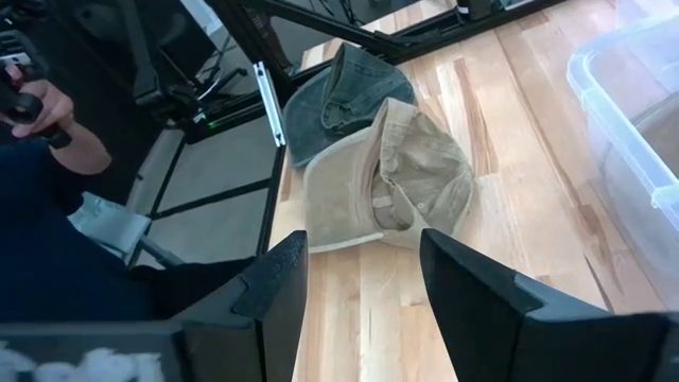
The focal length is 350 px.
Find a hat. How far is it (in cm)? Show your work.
Position in the image: (389, 179)
Opposite edges: (304, 177), (471, 171)
Span in pixels = sqrt((471 - 304)**2 + (177 - 171)**2) = 167 px
Real span ~ 21.1 cm
Depth = focal length * real span / span in pixels = 350 * 21.1 / 167 = 44.2 cm
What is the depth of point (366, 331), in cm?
36.2
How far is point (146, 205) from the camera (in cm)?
248.8
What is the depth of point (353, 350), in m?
0.356
